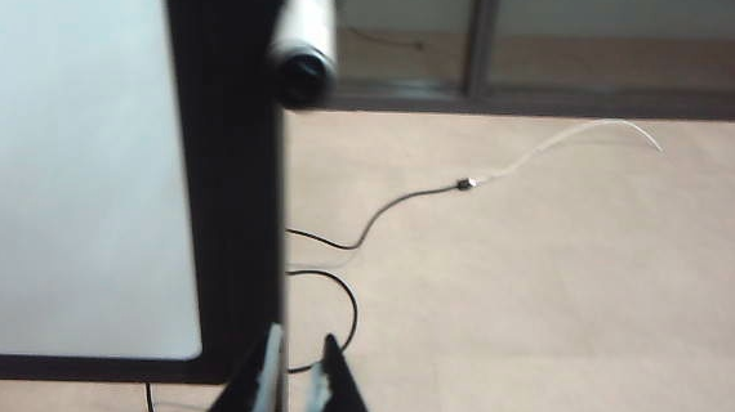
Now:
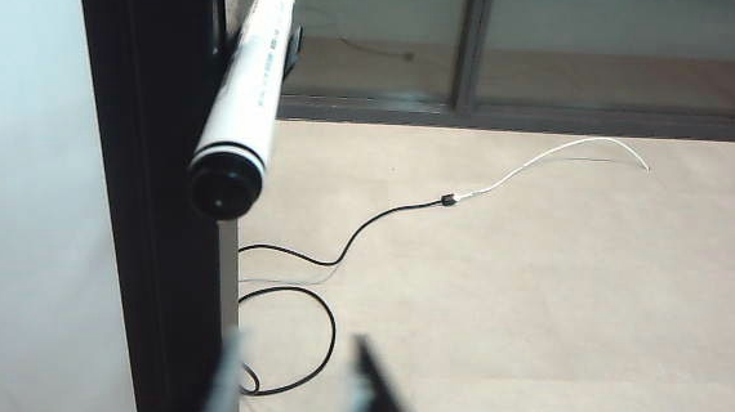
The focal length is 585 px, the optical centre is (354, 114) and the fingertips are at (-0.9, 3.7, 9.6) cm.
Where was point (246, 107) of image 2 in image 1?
[317, 24]
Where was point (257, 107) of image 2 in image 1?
[326, 25]
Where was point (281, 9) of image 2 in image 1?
out of view
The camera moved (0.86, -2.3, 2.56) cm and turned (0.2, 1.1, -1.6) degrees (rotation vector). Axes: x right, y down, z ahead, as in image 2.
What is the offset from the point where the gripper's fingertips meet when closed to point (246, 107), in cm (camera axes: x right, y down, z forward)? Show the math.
In image 1: (317, 24)
Lens distortion: small
Corrected for the turn = (317, 24) rotated by (-0.2, -1.1, 1.6) degrees = (308, 25)
Disparity in y = 25 − 107 = -82 px
Pixels from centre = 25 − 114 = -89 px
Depth = (focal length × move down − pixels from centre × move ahead) ÷ disparity = (585 × (-2.3) − (-89) × 2.56) ÷ (-82) = (-1345.5 − (-227.84)) ÷ (-82) = -1117.66 ÷ (-82) = 13.6 cm
Right of the camera = (x − centre x) × depth ÷ focal length = (246 − 354) × 13.6 ÷ 585 = -2.5 cm
Down from the camera = (y − centre y) × depth ÷ focal length = (107 − 114) × 13.6 ÷ 585 = -0.2 cm
Offset = (right, down, depth) − fingertips = (-2.5, -0.2, 13.6) − (-0.9, 3.7, 9.6) = (-1.6, -3.9, 4.0) cm
Would closing now pinch that exact spot? no
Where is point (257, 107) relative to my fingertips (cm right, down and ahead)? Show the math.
In image 1: (326, 25)
Lens distortion: small
Corrected for the turn = (326, 25) rotated by (-0.2, -1.1, 1.6) degrees = (317, 26)
Disparity in y = 26 − 107 = -81 px
Pixels from centre = 26 − 114 = -88 px
Depth = (focal length × move down − pixels from centre × move ahead) ÷ disparity = (585 × (-2.3) − (-88) × 2.56) ÷ (-81) = (-1345.5 − (-225.28)) ÷ (-81) = -1120.22 ÷ (-81) = 13.8 cm
Right of the camera = (x − centre x) × depth ÷ focal length = (257 − 354) × 13.8 ÷ 585 = -2.3 cm
Down from the camera = (y − centre y) × depth ÷ focal length = (107 − 114) × 13.8 ÷ 585 = -0.2 cm
Offset = (right, down, depth) − fingertips = (-2.3, -0.2, 13.8) − (-0.9, 3.7, 9.6) = (-1.4, -3.9, 4.2) cm
Would closing now pinch that exact spot? no
